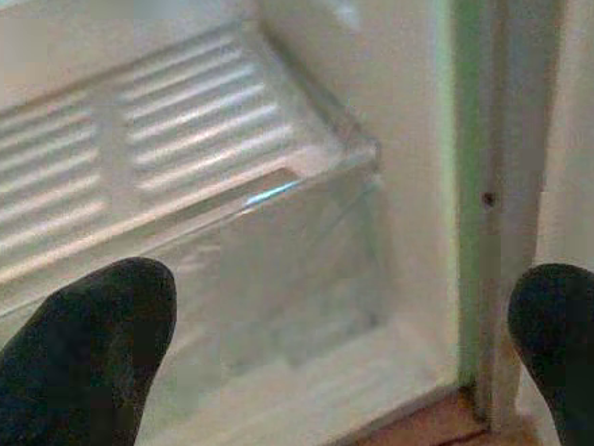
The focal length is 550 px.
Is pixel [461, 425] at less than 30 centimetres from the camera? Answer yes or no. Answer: no
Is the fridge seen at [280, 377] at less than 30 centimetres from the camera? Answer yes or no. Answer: no
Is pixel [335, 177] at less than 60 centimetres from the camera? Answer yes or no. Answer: yes
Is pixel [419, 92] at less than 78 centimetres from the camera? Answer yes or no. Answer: yes
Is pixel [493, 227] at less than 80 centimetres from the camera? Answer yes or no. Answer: yes
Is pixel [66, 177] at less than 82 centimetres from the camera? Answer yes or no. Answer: yes
